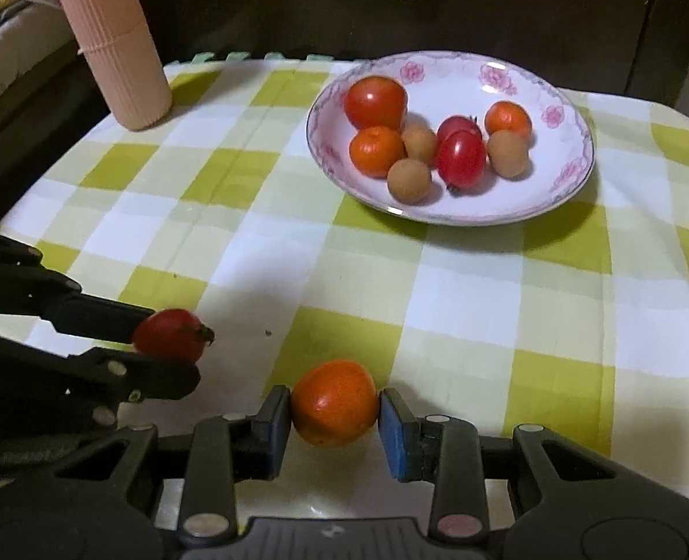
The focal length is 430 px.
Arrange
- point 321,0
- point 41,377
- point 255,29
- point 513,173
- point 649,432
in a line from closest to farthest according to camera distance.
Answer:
1. point 41,377
2. point 649,432
3. point 513,173
4. point 321,0
5. point 255,29

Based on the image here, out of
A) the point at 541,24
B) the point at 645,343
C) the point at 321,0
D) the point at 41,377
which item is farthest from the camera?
the point at 321,0

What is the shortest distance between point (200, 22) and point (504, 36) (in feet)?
0.987

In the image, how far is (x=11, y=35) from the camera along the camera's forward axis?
10.16 inches

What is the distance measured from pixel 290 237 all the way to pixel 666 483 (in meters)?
0.246

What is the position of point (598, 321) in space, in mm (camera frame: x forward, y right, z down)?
(198, 134, 20)

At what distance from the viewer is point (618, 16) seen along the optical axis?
0.234 metres

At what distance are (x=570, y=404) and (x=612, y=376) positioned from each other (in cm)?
2.9

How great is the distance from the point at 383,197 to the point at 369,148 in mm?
31

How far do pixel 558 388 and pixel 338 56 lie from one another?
0.339m

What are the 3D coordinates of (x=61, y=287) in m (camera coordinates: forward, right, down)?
(0.157, -0.122, 0.002)

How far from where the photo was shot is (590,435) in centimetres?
16.7

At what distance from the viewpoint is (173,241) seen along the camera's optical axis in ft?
0.851

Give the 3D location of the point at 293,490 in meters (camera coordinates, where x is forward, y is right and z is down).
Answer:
(0.171, -0.022, 0.091)

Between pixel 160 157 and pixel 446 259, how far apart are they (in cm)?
23.4

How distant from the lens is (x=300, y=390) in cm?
13.7

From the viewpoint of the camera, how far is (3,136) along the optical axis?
29.6cm

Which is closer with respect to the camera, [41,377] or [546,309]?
[41,377]

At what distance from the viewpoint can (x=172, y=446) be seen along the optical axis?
0.085m

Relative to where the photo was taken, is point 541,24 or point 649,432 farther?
point 541,24

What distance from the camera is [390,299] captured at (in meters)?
0.222

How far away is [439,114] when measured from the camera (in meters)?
0.295

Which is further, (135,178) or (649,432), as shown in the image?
(135,178)
